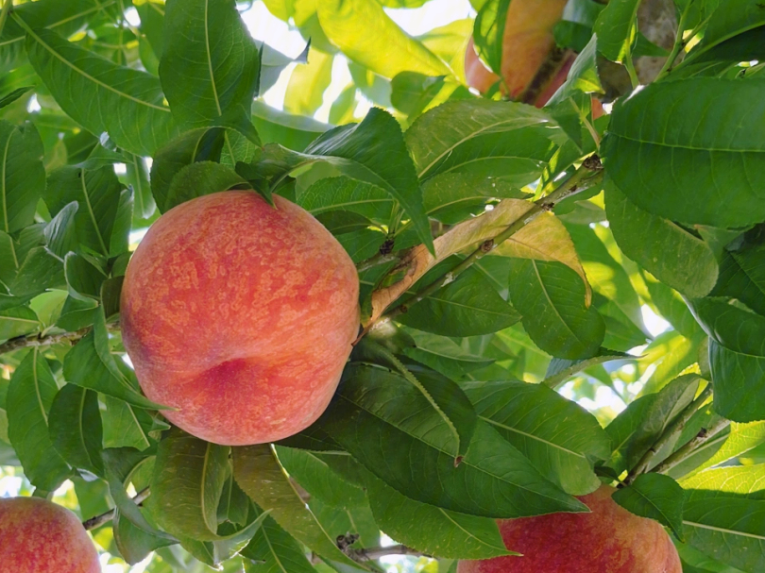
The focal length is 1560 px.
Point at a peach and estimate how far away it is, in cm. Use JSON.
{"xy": [240, 316], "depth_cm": 45.6}
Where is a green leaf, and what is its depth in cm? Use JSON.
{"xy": [436, 470], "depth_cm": 47.3}
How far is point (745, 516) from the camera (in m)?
0.52
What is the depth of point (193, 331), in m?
0.46
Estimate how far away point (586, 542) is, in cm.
55.0
